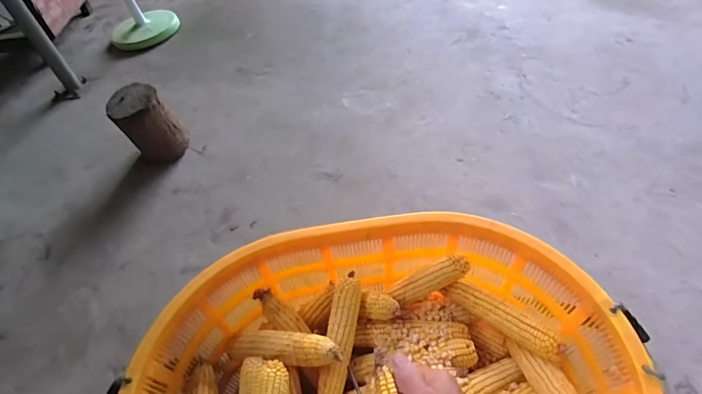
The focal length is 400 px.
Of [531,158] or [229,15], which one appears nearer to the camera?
[531,158]

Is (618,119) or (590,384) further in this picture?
(618,119)

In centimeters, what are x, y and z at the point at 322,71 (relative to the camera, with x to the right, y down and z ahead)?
(-11.1, -49.1, 156.0)

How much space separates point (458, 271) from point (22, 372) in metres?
0.949

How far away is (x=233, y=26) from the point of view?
73.97 inches

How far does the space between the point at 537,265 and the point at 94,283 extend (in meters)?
1.021

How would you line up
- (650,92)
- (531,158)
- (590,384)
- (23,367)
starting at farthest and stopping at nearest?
(650,92) > (531,158) > (23,367) > (590,384)

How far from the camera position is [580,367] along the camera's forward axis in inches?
22.55

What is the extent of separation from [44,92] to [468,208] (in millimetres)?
1827

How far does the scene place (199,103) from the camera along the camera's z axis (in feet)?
4.776

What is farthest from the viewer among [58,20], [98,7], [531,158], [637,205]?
[98,7]

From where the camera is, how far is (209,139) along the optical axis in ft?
4.389

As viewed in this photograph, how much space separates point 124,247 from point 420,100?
1.013 metres

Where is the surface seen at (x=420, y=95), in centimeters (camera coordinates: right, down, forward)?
(24.1, -35.4, 139.0)

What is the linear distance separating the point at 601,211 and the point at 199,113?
128.1cm

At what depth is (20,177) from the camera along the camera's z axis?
1389mm

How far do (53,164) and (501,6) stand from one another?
1898 millimetres

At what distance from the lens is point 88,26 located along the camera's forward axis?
2.224 m

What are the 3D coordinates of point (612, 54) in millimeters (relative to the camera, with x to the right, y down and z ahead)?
(954, -519, 1462)

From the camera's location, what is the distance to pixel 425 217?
0.640 m

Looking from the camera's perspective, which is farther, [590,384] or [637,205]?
[637,205]

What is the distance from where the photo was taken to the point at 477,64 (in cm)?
150.6

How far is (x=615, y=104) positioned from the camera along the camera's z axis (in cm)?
126.5
